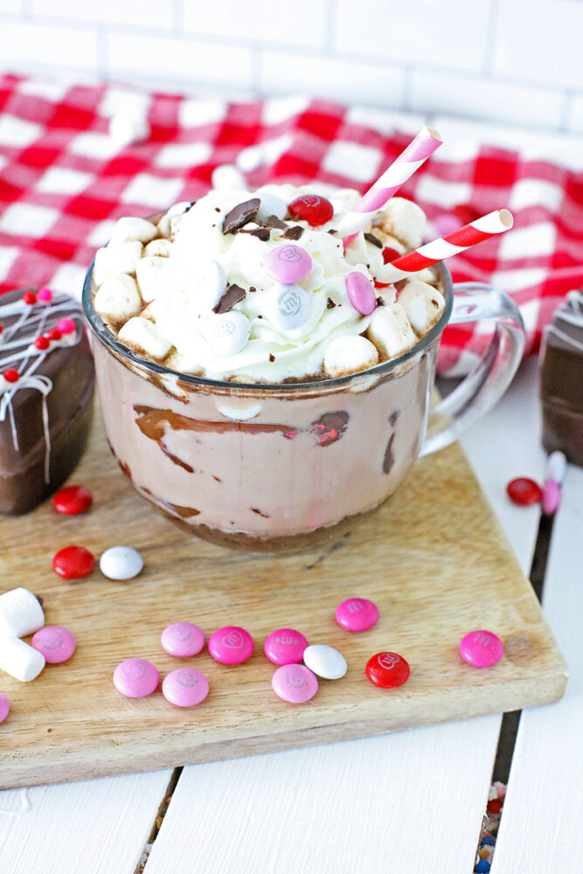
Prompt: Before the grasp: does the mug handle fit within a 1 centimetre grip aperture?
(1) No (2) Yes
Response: (1)

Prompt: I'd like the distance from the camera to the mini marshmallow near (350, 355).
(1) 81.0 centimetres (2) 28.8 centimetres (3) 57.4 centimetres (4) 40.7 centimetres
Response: (4)

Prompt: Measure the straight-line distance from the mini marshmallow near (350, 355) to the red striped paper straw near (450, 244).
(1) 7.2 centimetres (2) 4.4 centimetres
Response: (2)

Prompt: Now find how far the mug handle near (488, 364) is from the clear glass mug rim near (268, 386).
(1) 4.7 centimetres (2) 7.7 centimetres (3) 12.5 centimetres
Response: (3)

